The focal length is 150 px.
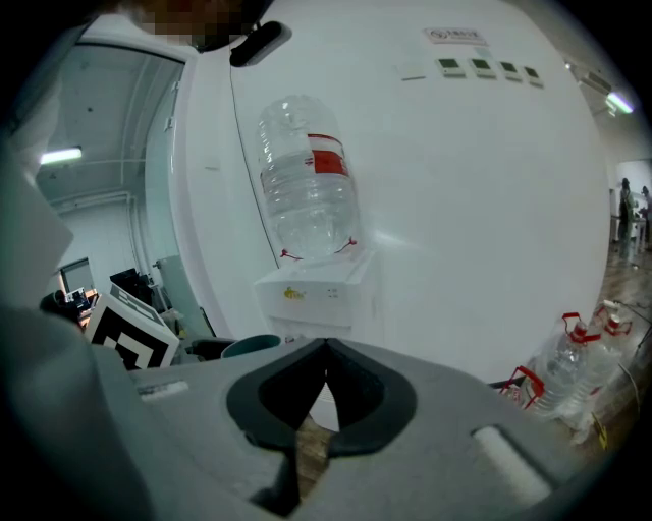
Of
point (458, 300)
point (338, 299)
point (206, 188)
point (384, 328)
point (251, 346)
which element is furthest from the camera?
point (206, 188)

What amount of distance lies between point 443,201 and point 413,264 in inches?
8.93

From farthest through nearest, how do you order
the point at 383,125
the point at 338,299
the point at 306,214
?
1. the point at 383,125
2. the point at 306,214
3. the point at 338,299

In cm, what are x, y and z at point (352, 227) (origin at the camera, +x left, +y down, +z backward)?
(-7.0, -8.9, -40.4)

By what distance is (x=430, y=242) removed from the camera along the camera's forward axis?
44.6 cm

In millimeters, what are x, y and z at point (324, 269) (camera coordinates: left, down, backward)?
(6, 20, -355)

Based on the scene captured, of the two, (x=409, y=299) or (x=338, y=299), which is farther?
(x=409, y=299)

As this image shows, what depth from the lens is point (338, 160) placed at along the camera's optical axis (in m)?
0.34

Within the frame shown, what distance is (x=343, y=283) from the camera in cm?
28.5

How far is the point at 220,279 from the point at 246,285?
15.7 centimetres

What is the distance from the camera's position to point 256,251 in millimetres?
741

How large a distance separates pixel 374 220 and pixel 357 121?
36.1 centimetres

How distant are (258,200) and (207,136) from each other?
57.9cm

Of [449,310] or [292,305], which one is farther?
[449,310]

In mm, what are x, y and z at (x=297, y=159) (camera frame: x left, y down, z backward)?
(65, -228, -306)

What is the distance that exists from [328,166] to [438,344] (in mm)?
747

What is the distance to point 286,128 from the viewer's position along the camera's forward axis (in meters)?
0.30

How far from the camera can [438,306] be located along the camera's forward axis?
0.48 meters

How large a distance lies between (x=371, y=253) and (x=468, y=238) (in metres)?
0.33

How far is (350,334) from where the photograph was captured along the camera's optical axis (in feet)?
1.06

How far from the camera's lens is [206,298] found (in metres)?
0.65

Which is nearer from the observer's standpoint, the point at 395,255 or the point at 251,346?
the point at 251,346

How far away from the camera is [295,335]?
1.408 ft
